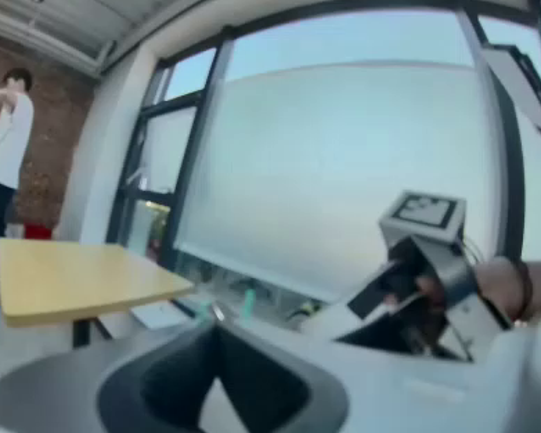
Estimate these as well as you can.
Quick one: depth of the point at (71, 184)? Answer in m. Approx. 1.85 meters.
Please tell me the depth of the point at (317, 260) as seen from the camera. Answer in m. Approx. 1.02 meters.
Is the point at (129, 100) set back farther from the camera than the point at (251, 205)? Yes.
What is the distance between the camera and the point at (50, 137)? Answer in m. Approx. 1.62 meters.
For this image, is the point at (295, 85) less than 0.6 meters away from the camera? No.
